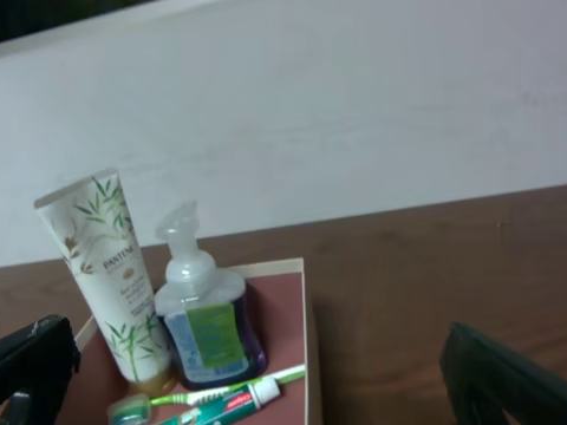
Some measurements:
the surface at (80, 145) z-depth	0.592 m
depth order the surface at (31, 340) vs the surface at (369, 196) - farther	The surface at (369, 196)
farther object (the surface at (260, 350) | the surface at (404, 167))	The surface at (404, 167)
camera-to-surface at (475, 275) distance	0.438 m
